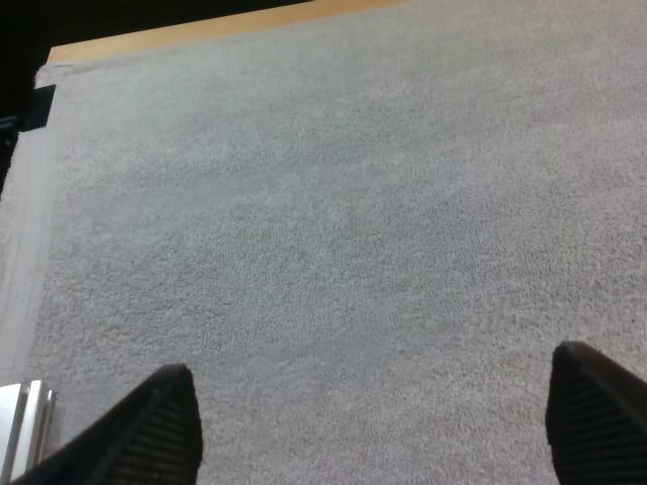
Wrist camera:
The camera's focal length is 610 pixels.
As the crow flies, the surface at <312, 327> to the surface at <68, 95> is 0.338 m.
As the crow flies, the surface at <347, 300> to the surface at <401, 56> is 0.245 m.
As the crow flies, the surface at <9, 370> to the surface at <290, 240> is 0.184 m.
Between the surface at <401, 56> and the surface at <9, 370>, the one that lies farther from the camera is the surface at <401, 56>.
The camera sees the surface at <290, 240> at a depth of 0.401 m.
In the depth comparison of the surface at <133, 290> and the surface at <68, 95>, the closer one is the surface at <133, 290>.
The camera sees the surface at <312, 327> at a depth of 0.356 m.
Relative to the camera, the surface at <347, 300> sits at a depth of 0.366 m.
